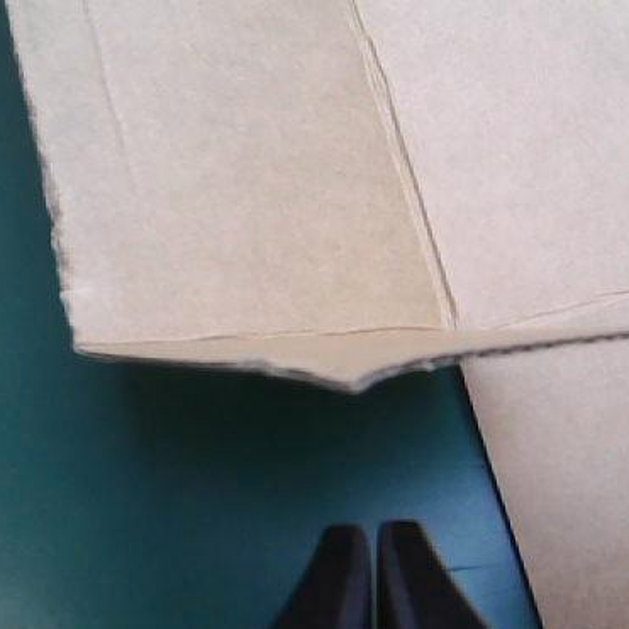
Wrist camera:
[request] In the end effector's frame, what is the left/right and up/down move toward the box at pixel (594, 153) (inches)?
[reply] 2.5 right, 1.7 up
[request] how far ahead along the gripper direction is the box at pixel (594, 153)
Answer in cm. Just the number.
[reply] 13.9
